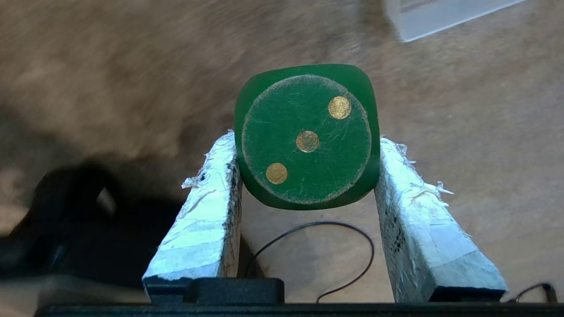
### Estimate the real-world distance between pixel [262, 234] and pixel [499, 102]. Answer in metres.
0.54 m

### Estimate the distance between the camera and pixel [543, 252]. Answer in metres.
0.77 m

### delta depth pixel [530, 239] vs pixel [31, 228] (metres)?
0.35 m

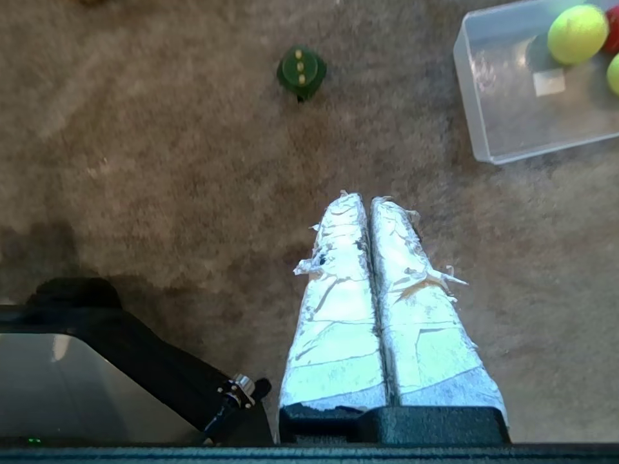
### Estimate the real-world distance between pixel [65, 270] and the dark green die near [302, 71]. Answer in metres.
0.44 m

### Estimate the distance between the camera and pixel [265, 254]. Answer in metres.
0.60 m

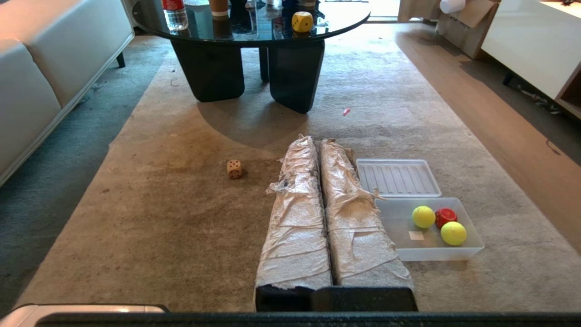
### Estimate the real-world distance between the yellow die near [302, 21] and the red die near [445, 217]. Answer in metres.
0.75 m

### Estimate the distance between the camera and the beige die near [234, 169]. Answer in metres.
1.04 m

